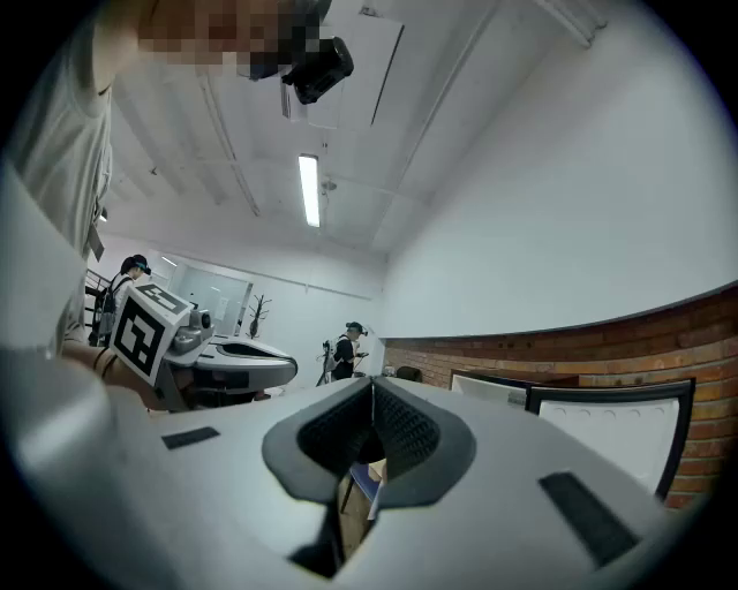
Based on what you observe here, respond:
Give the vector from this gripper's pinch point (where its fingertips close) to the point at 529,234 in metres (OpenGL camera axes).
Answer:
(0.766, 0.328, -0.563)

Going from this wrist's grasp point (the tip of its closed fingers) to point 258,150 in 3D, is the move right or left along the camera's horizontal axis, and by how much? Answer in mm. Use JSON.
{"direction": "left", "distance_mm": 1470}

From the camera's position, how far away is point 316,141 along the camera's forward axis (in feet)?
5.090

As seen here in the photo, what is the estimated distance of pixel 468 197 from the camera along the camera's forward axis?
1.215 metres

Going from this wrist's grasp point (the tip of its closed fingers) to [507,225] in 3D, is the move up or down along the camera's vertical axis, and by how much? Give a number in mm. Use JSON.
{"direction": "up", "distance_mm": 422}

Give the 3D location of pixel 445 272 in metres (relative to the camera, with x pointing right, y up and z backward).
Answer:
(0.584, 0.149, -1.380)

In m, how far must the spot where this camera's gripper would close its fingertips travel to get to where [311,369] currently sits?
2.940

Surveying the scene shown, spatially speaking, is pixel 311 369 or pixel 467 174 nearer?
pixel 467 174

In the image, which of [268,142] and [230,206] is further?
[230,206]

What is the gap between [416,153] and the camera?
149.5 centimetres

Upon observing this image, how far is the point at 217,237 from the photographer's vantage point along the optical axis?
261.3cm

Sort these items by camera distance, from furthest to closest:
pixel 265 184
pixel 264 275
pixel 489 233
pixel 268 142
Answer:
pixel 264 275 → pixel 265 184 → pixel 268 142 → pixel 489 233

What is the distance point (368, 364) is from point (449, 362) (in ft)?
5.633

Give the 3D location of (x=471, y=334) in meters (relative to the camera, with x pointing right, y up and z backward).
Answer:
(0.580, -0.266, -0.962)

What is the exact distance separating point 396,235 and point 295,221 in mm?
1917

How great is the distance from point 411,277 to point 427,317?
687 mm

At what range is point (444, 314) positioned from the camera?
128.0cm

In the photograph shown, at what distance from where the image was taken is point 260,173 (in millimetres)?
2014

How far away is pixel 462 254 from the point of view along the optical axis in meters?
1.199

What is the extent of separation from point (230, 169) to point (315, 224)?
1.695 m

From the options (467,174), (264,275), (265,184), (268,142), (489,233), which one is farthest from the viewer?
(264,275)

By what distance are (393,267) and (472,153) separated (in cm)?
190.0

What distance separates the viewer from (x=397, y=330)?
2.110m

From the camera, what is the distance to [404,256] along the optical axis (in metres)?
2.460

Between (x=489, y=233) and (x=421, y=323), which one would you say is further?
(x=421, y=323)

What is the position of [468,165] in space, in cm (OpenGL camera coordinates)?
(83.7, 111.5, -125.4)

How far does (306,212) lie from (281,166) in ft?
2.410
